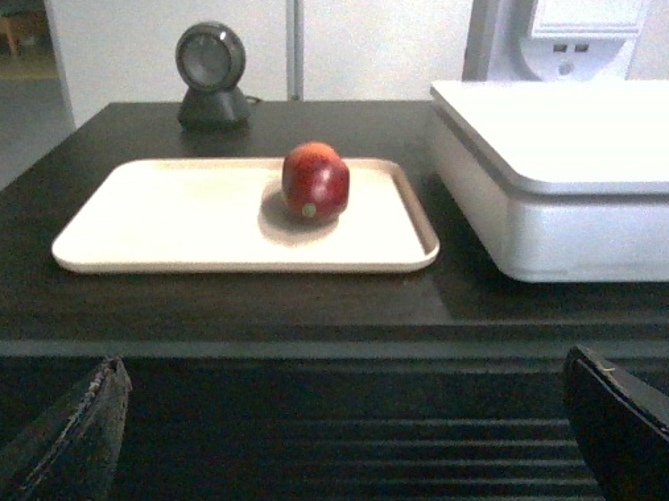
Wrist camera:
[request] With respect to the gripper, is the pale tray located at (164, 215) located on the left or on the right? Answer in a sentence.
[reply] With respect to the fingers, the pale tray located at (164, 215) is located on the left.
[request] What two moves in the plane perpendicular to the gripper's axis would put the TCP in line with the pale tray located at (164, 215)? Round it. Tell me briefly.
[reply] Go 5 inches to the left and 6 inches down.
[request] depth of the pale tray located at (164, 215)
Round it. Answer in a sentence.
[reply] The camera depth at the pale tray located at (164, 215) is 19 inches.
